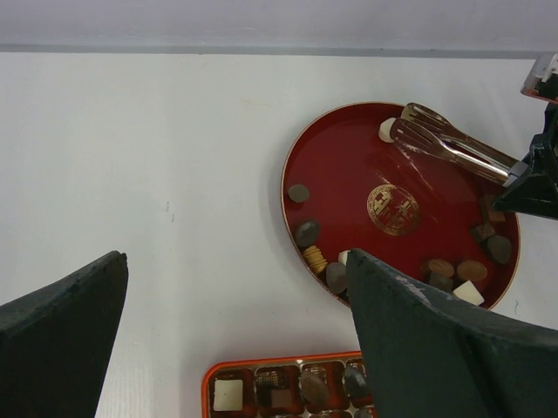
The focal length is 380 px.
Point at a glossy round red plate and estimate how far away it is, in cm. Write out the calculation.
Pixel: (343, 163)
Endpoints: (286, 160), (517, 228)
Apparent span = sqrt((517 - 286)^2 + (228 - 160)^2) = 241 px
Real span ≈ 29.9 cm
Distance from the camera = focal length * real span / apparent span = 380 * 29.9 / 241 = 47.1 cm
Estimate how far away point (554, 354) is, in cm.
5.1
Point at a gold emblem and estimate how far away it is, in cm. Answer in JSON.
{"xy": [392, 204], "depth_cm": 47.7}
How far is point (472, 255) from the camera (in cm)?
46.1
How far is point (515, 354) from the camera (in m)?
0.058
